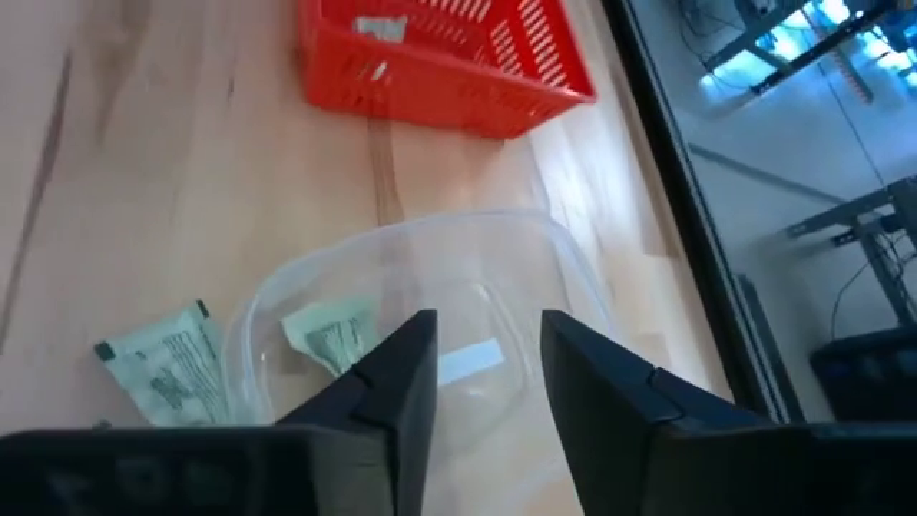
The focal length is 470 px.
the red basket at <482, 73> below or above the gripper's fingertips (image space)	above
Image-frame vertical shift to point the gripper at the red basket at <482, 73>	up
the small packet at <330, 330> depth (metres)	0.171
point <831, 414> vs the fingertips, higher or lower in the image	lower
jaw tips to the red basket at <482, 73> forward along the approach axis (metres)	0.127
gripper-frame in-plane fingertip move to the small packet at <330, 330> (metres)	0.056 left, then 0.030 down
